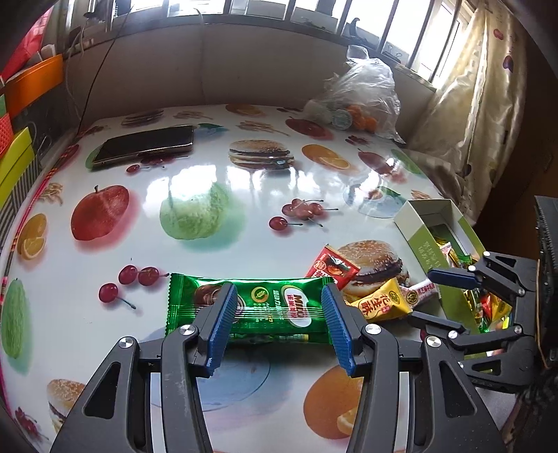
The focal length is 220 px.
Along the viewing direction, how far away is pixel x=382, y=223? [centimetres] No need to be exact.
25 centimetres
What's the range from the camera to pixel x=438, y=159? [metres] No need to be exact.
0.53 metres
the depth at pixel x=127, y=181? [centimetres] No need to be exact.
21 centimetres
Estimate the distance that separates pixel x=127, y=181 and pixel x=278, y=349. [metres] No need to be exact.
0.24 metres
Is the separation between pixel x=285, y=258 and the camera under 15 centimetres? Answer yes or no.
no
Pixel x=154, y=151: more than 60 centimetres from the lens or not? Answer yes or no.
no
